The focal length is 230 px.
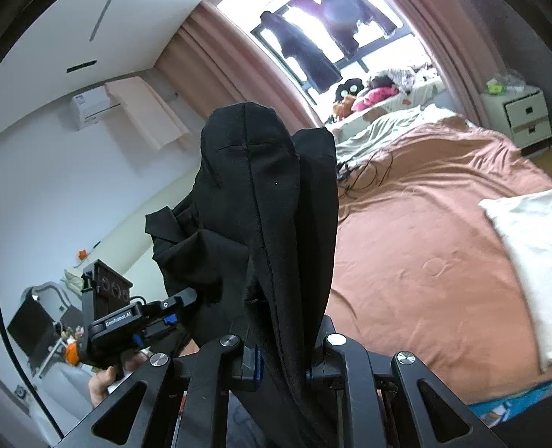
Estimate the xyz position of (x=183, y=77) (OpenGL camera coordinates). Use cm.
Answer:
(-91.8, 146.4, -180.7)

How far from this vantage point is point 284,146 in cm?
9.6

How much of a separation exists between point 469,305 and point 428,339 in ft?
0.345

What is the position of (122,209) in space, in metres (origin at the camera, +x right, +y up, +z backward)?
(-1.113, 0.120, -1.400)

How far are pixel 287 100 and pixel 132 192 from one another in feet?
4.662

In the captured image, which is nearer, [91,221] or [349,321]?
[349,321]

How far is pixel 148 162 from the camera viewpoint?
1684 millimetres

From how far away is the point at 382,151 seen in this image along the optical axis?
973 mm

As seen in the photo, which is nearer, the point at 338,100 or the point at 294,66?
the point at 294,66

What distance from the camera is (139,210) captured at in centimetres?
148.4

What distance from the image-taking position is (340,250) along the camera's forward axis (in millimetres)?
752

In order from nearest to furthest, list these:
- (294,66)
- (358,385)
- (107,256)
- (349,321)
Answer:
1. (358,385)
2. (349,321)
3. (107,256)
4. (294,66)

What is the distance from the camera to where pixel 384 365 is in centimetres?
6.6

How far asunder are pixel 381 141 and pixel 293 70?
132.1 cm

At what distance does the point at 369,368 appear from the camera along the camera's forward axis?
0.062m

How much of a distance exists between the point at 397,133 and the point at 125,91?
2.088m

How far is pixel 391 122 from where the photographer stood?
1.202 meters
